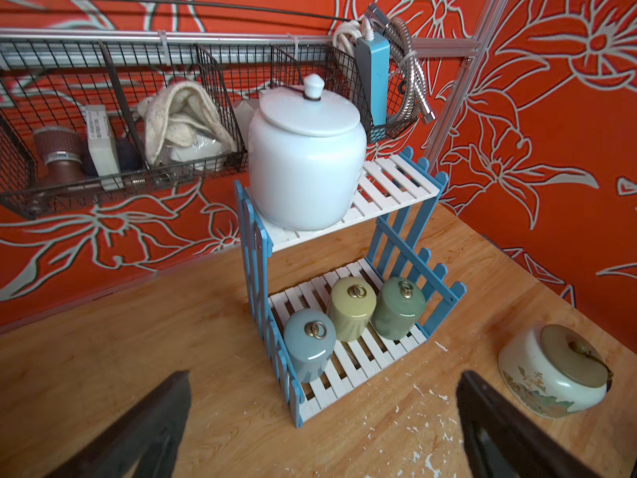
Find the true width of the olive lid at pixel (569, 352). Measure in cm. roughly 6.7 cm
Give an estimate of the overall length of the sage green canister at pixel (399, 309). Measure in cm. roughly 10.9 cm
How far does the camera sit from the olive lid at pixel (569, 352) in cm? roughly 43.6 cm
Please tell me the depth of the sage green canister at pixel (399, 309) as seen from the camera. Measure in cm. roughly 45.8 cm
